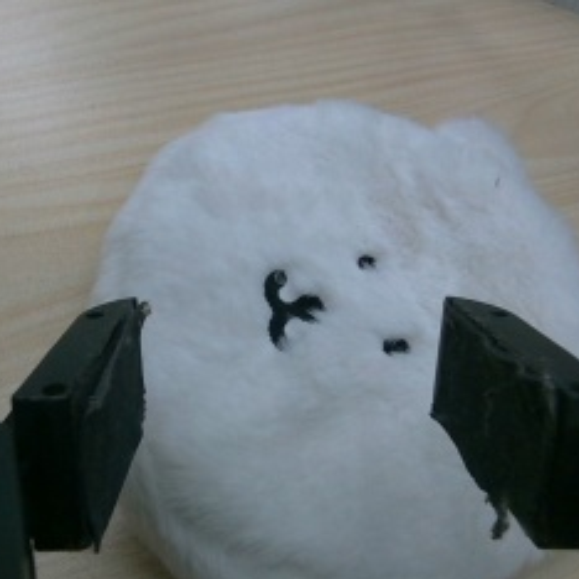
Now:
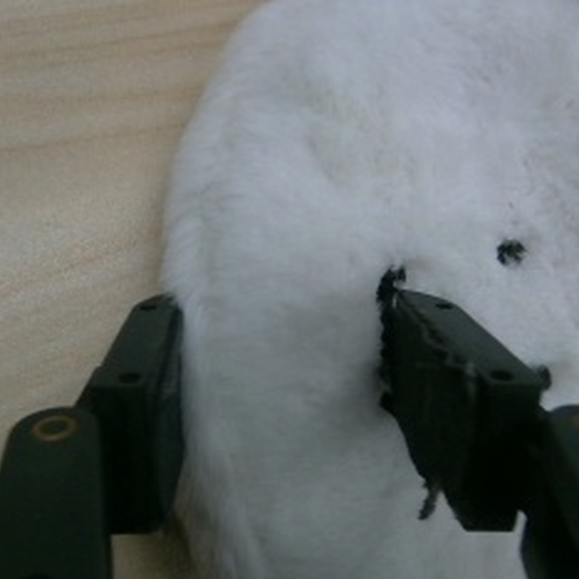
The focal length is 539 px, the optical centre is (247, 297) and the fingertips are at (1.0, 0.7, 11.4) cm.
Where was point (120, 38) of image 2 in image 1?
[93, 172]
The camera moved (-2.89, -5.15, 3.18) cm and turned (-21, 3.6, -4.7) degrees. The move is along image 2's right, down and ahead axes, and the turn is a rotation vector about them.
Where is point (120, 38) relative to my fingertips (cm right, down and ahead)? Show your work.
Match in image 1: (93, 172)
Lens distortion: small
With the camera's turn undone = (93, 172) rotated by (21, -3.6, 4.7) degrees = (45, -91)
Parallax in y = -91 - 38 = -129 px
Pixels from centre = -91 - 297 = -388 px
Depth = (focal length × move down - pixels from centre × move ahead) / parallax = (539 × (-5.15) - (-388) × 3.18) / (-129) = (-2775.85 - (-1233.84)) / (-129) = -1542.01 / (-129) = 12.0 cm
Right of the camera = (x - centre x) × depth / focal length = (120 - 247) × 12.0 / 539 = -2.8 cm
Down from the camera = (y - centre y) × depth / focal length = (38 - 297) × 12.0 / 539 = -5.8 cm
From the fingertips = (right, down, depth) - fingertips = (-2.8, -5.8, 12.0) - (1.0, 0.7, 11.4) = (-3.8, -6.5, 0.6) cm
Would the fingertips close on that exact spot? no
